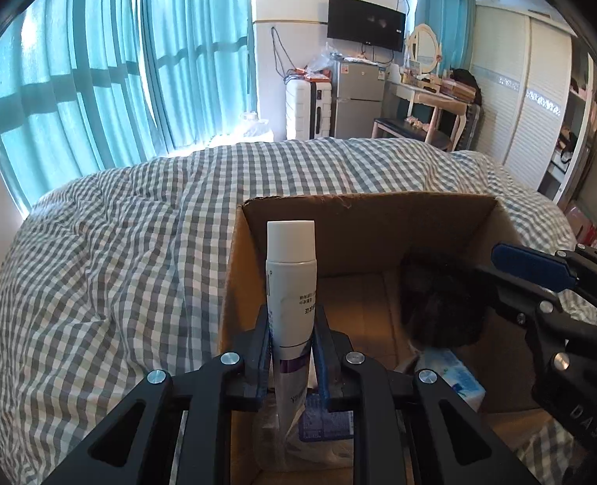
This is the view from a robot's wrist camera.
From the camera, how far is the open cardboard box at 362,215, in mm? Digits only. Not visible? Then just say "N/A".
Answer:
171
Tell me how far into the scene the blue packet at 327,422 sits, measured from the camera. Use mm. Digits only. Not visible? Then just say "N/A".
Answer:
114
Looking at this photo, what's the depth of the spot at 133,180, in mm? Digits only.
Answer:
378
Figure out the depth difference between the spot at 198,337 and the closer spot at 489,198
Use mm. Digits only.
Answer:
38
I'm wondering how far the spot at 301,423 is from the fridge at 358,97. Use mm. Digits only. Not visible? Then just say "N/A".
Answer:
1898
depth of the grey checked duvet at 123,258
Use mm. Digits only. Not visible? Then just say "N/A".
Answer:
245
